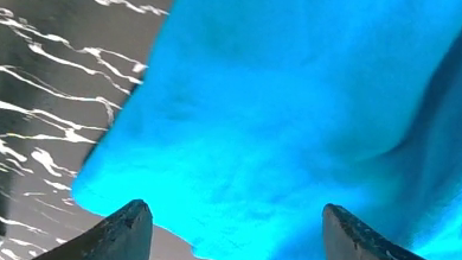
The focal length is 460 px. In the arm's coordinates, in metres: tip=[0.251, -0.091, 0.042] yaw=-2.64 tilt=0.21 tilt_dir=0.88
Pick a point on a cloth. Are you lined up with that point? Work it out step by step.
Cloth: at (389, 45)
Going straight down, the gripper lands at: (258, 129)
Gap right in the picture ≈ 0.036 m
Gap up in the picture ≈ 0.047 m
Picture right, in the arm's axes = (cos(yaw), sin(yaw)) = (cos(-2.64), sin(-2.64)) = (-0.877, -0.481)
Picture up, in the arm's axes = (-sin(yaw), cos(yaw)) = (0.481, -0.877)
Move = gap right * picture right + gap up * picture up = 0.036 * (-0.877, -0.481) + 0.047 * (0.481, -0.877) = (-0.009, -0.059) m
Target = tip + move = (0.251, -0.091) + (-0.009, -0.059) = (0.242, -0.150) m
Distance to move = sqrt((-0.009)^2 + (-0.059)^2) = 0.060 m
Lined up (within 0.02 m)? 0.060 >= 0.02, so no
